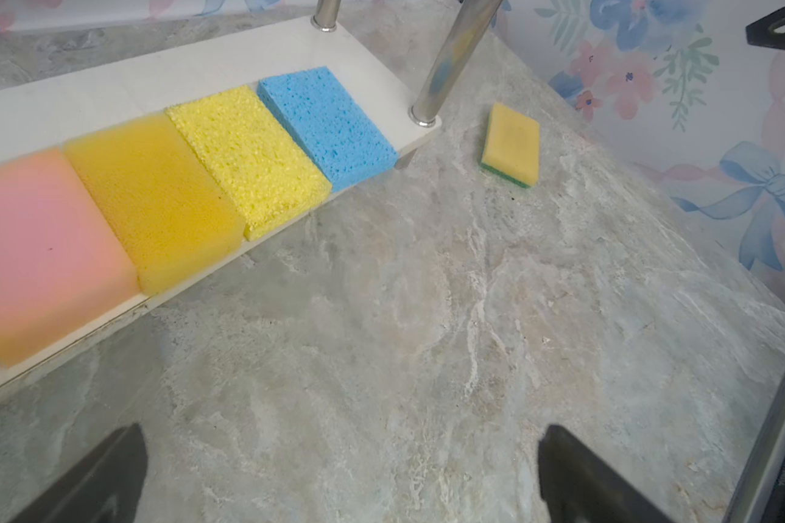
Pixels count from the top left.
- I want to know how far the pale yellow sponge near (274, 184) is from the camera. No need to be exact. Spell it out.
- Twelve inches.
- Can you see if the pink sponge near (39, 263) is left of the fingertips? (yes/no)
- Yes.
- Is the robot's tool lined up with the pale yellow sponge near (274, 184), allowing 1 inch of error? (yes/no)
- No.
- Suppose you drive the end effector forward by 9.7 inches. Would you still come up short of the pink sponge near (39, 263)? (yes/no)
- No.
